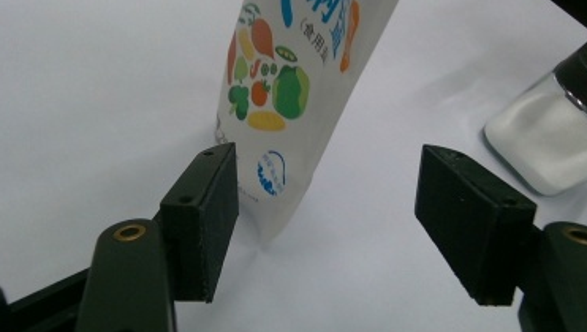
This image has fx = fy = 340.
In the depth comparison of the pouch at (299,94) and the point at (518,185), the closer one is the pouch at (299,94).
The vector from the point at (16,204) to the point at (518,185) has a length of 298 mm.
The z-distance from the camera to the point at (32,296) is 63 mm.
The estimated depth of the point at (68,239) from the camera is 142 mm.
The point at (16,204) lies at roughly 142 mm from the camera.
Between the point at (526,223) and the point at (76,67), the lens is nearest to the point at (526,223).
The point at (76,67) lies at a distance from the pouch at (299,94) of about 136 mm.
